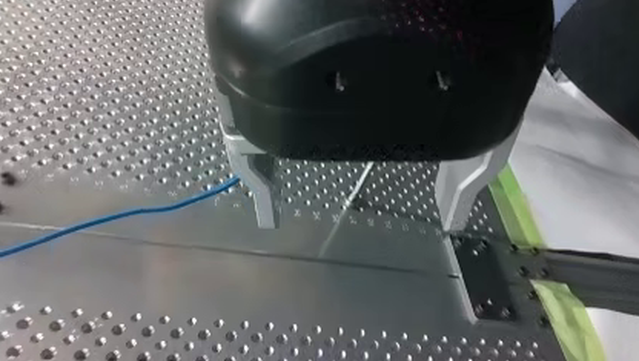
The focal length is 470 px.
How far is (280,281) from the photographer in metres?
0.402

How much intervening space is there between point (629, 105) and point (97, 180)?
0.899 metres

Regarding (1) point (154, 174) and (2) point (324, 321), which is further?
(1) point (154, 174)

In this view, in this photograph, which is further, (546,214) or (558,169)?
(558,169)

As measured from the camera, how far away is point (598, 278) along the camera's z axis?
54.4 centimetres

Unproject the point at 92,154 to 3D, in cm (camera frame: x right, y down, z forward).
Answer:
(-20.8, -2.4, 43.4)

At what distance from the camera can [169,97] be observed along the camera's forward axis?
1.703 feet

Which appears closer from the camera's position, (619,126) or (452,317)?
(452,317)

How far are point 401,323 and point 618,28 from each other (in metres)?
0.791

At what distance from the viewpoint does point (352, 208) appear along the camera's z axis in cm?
49.0

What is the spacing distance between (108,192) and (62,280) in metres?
0.090

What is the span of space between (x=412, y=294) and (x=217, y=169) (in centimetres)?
22.7

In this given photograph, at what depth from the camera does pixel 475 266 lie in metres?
0.483

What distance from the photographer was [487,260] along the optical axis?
49.4 cm

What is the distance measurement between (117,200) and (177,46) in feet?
0.842

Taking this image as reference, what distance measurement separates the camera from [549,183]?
642mm

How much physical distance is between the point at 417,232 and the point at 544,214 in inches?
8.02

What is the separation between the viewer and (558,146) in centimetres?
73.5

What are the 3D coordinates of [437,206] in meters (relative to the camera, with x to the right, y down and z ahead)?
(0.134, 0.030, 0.531)

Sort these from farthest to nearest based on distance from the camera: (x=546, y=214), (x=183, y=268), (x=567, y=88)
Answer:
1. (x=567, y=88)
2. (x=546, y=214)
3. (x=183, y=268)

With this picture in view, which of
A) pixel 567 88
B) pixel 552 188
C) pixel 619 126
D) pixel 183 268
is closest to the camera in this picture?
pixel 183 268

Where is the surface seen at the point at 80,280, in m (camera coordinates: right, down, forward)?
(-0.178, 0.075, 0.350)

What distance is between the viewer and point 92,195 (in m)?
0.403
